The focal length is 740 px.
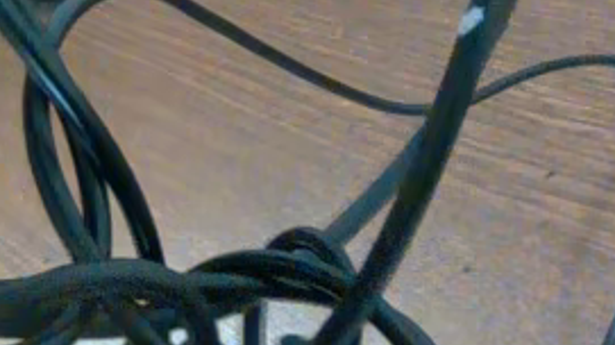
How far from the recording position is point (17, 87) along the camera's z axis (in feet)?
1.701

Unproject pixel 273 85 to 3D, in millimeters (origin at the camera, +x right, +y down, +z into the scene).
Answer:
(-19, -46, 388)

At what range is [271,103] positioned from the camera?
0.388m

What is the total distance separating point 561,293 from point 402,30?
13.1 centimetres

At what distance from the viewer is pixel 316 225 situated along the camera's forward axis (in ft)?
1.200

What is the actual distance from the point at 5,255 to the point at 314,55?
0.279 meters

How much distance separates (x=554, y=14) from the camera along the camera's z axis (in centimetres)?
31.3

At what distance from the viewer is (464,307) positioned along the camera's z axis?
324mm

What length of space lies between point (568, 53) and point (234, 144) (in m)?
0.170

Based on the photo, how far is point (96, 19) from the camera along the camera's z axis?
475mm

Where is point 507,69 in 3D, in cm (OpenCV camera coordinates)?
(8.1, -4.4, 32.2)

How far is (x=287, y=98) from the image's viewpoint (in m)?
0.382

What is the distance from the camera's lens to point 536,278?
1.014ft

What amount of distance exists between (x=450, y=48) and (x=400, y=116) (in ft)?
0.123

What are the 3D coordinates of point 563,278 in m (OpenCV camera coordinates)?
(0.095, 0.039, 0.304)

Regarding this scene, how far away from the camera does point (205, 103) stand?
41.4 centimetres

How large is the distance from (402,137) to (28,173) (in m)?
0.284

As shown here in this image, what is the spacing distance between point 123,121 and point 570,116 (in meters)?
0.259
